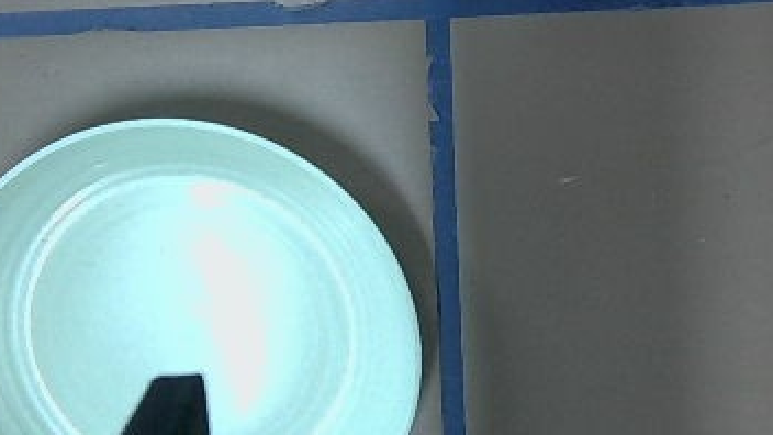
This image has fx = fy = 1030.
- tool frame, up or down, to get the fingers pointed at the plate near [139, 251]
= down
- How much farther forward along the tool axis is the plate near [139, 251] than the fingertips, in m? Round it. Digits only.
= 0.25
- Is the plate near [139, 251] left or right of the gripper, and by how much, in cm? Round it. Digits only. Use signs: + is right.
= -14
